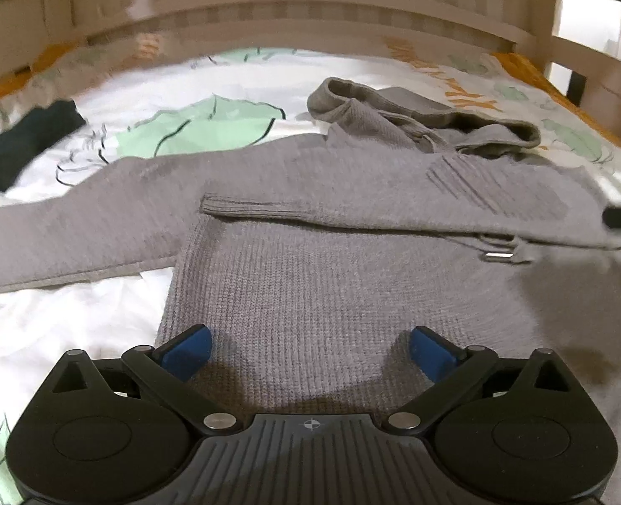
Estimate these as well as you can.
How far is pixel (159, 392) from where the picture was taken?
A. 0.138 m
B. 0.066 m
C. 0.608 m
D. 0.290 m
B
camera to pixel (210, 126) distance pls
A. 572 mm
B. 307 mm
B
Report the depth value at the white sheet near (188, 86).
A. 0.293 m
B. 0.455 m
B
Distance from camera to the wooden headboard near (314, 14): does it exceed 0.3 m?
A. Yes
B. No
A
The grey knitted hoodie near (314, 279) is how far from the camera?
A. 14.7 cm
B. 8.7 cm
A
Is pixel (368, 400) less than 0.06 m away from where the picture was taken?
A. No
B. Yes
A
